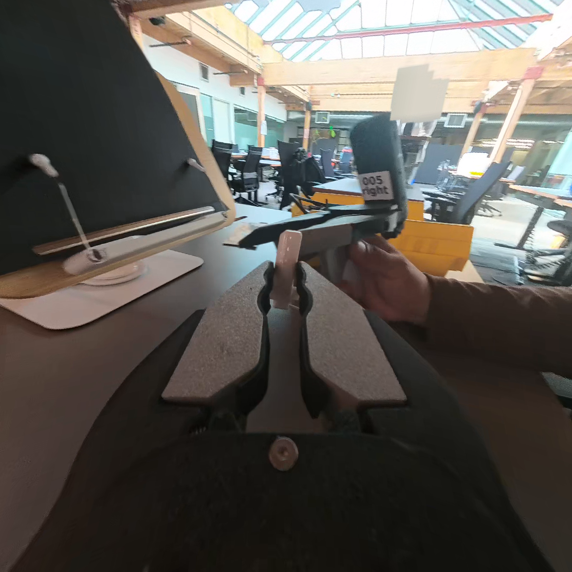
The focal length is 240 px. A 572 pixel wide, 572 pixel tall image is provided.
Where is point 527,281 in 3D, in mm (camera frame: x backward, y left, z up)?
(-2350, -2362, 45)

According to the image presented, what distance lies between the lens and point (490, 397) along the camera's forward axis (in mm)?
216

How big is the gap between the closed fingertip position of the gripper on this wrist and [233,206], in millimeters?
305

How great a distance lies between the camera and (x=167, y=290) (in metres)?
0.34

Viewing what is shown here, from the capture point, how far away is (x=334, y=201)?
1.816 feet

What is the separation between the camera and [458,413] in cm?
6.1

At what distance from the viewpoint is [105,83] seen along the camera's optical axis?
273 millimetres

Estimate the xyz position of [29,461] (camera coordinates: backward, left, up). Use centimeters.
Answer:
(-14.9, 16.0, -11.0)

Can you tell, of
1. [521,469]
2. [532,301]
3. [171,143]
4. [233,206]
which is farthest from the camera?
[233,206]

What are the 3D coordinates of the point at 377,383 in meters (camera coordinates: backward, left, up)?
(-0.068, -0.026, -0.028)

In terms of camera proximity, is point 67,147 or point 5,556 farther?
point 67,147

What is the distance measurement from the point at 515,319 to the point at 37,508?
0.40 meters

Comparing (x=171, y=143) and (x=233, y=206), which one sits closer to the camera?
(x=171, y=143)

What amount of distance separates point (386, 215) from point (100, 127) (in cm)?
30.6

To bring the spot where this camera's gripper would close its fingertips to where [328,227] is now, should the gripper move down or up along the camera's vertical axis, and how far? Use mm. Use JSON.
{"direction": "up", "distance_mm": 30}

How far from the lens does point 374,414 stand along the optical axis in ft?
0.20

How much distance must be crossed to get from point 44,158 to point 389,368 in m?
0.29

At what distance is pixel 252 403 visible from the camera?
0.07 meters

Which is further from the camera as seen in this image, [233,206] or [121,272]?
[233,206]

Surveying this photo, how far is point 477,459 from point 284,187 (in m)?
2.31

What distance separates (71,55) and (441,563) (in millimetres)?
434

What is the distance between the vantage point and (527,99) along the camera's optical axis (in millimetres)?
4898

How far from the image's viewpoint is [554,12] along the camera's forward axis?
401.7 cm

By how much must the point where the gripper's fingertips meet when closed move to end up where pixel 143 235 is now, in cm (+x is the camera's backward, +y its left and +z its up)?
(-10.8, 15.5, 4.0)

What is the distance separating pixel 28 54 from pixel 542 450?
54.0 centimetres

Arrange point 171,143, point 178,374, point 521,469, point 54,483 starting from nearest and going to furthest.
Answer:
point 178,374, point 54,483, point 521,469, point 171,143

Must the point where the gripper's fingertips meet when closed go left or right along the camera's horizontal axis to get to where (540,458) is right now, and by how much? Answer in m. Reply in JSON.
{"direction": "right", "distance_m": 0.183}
